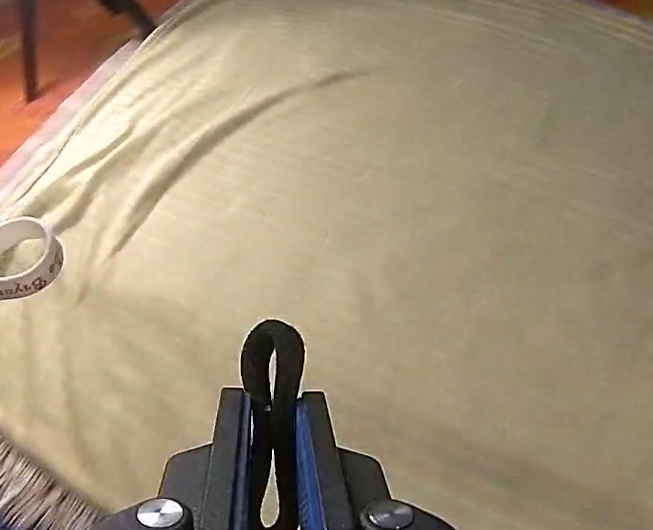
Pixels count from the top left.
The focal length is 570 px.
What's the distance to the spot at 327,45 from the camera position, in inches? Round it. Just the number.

16

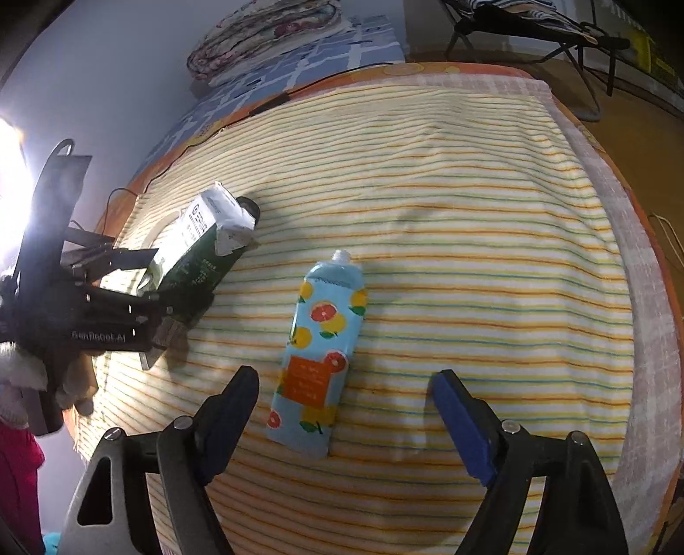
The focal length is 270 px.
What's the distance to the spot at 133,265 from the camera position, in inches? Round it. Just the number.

7

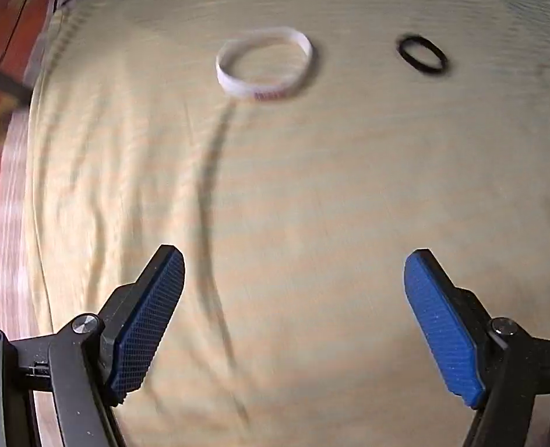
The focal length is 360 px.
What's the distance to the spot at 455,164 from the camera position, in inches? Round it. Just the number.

8

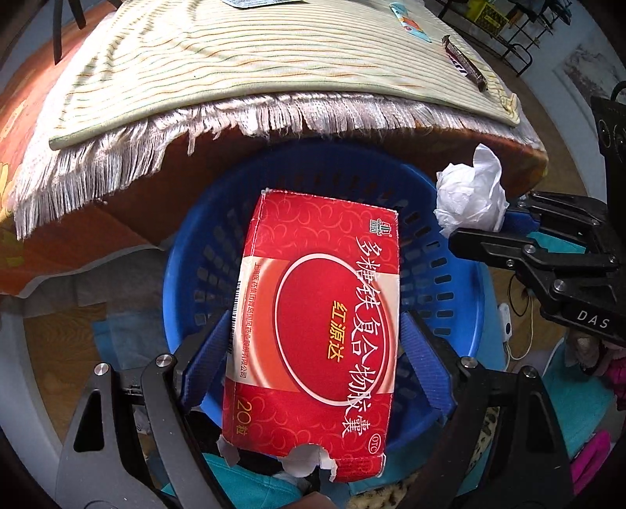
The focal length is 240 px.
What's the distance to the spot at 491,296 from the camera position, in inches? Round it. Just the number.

19

